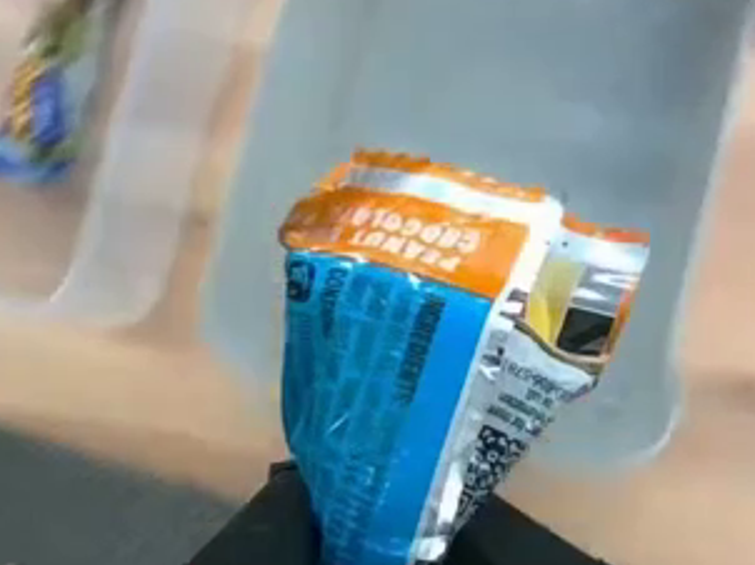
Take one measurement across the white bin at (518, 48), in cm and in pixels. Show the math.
Actual size ≈ 17.5 cm
Opposite edges: (256, 98), (706, 201)
Size in pixels = sqrt((706 - 256)^2 + (201 - 98)^2) = 462 px
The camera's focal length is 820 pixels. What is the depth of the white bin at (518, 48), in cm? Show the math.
Depth = focal length * actual size / size in pixels = 820 * 17.5 / 462 = 31.1 cm
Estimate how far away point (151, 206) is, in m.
0.338
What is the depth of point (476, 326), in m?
0.076
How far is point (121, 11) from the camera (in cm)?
34.5
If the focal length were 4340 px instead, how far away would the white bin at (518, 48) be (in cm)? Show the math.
Depth = focal length * actual size / size in pixels = 4340 * 17.5 / 462 = 164.4 cm
